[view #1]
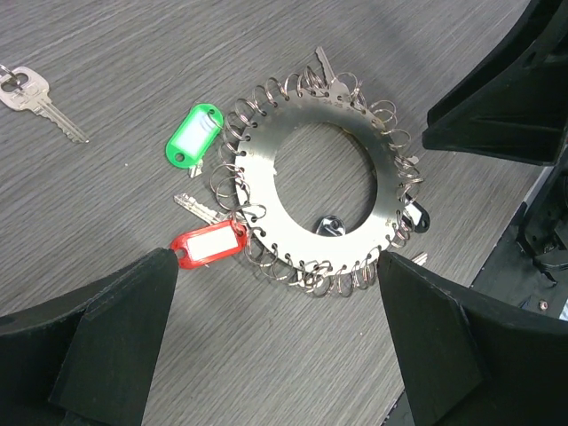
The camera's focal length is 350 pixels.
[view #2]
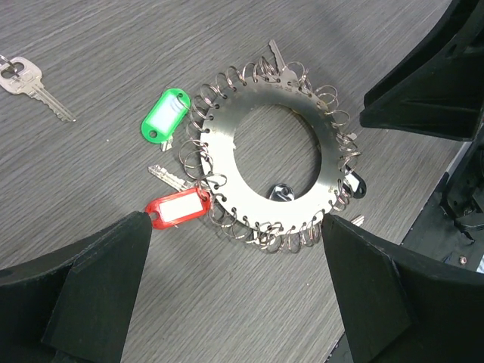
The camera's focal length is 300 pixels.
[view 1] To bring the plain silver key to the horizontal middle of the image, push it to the right.
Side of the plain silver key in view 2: left.
